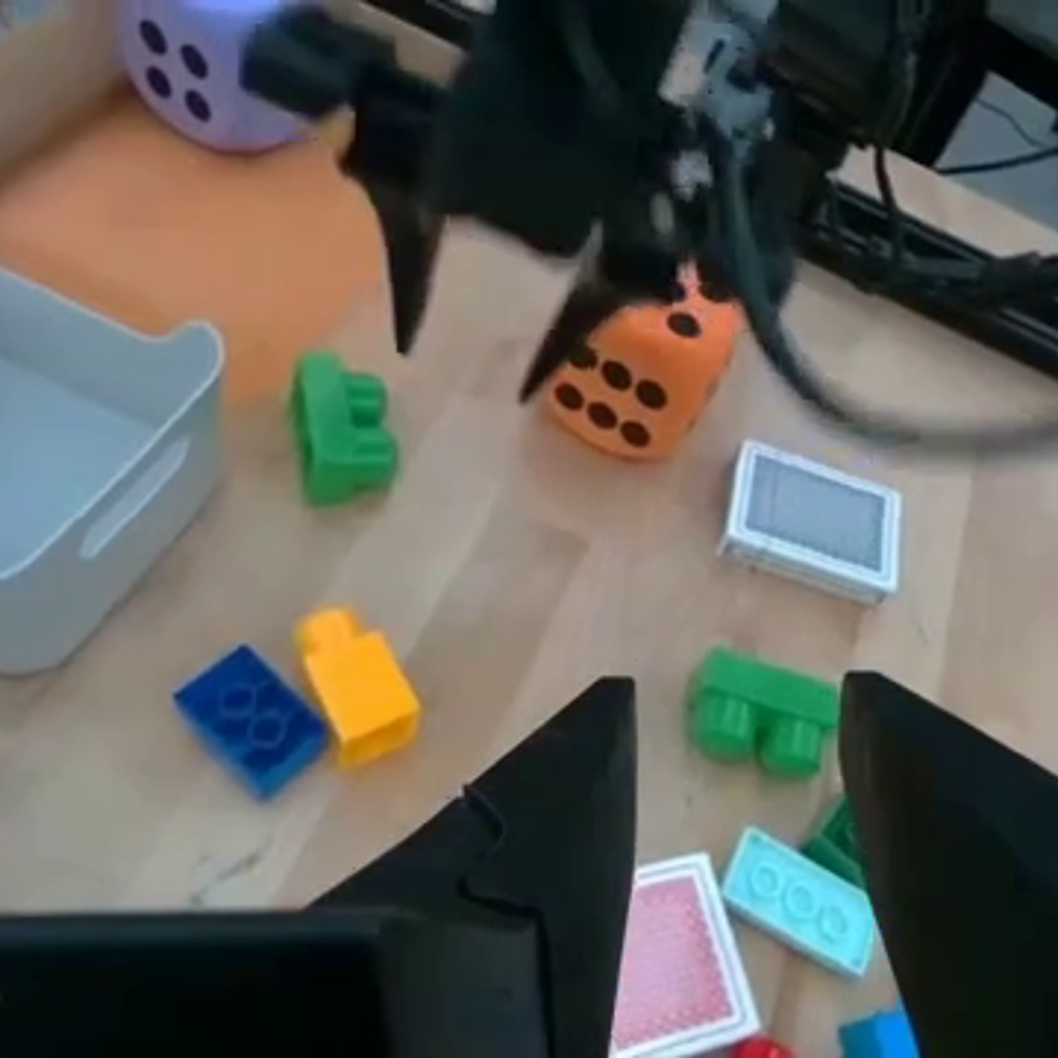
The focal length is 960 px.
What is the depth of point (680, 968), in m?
0.34
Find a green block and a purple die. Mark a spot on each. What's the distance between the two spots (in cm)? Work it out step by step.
Green block: pixel (339, 398), depth ≈ 42.5 cm
Purple die: pixel (189, 45), depth ≈ 48.3 cm
Gap across the image ≈ 21.3 cm
Depth gap = 48.3 − 42.5 = 5.8 cm
Total distance = √(gap across the image² + depth gap²) = √(21.3² + 5.8²) = 22.1 cm
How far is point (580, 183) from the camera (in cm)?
24.3
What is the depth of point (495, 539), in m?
0.44
